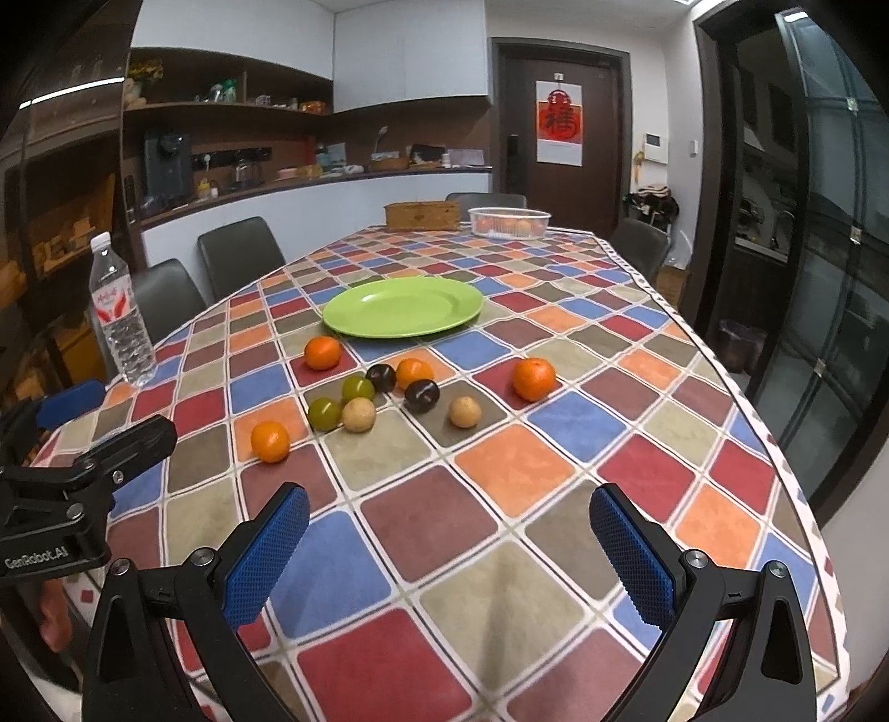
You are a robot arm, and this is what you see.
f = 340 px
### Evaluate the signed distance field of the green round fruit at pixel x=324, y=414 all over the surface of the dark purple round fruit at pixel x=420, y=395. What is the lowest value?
5.5 centimetres

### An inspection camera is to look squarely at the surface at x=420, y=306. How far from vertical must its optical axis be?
3°

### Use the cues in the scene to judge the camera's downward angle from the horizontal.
31°

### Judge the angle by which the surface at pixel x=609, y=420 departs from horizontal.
0°

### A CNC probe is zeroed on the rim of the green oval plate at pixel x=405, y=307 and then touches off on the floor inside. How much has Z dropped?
1.5 centimetres

